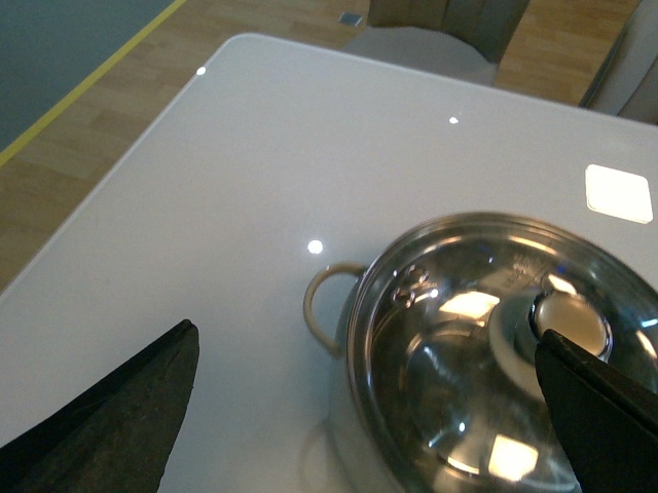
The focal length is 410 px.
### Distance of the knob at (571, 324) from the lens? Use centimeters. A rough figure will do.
About 22 centimeters

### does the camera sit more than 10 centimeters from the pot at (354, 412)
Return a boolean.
True

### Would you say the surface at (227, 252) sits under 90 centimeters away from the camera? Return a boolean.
True

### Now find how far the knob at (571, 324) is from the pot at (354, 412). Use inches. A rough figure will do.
About 5 inches

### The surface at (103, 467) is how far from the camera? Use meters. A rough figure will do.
About 0.07 meters

